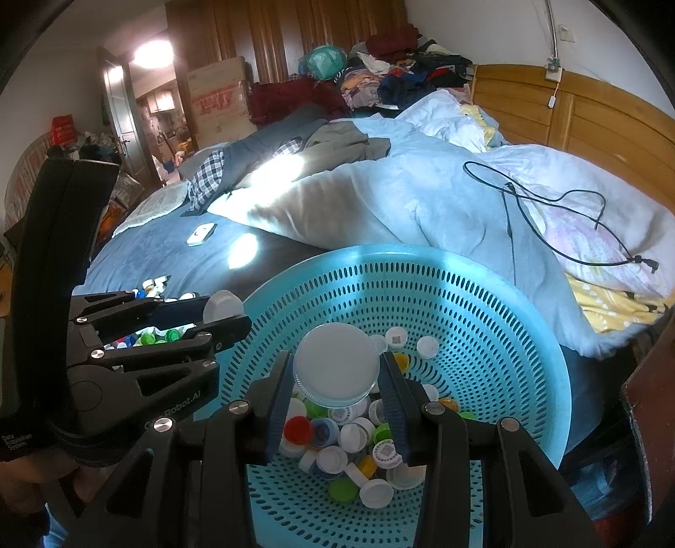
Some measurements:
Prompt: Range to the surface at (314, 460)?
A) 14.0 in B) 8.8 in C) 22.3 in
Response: B

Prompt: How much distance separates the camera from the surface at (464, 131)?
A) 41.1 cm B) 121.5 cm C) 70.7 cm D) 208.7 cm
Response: C

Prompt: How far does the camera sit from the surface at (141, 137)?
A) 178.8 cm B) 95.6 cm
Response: A

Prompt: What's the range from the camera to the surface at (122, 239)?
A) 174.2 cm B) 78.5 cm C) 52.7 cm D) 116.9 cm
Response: B

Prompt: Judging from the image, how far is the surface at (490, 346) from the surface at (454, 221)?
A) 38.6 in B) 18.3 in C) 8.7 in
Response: C

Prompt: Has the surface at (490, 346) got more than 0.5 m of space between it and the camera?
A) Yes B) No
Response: B

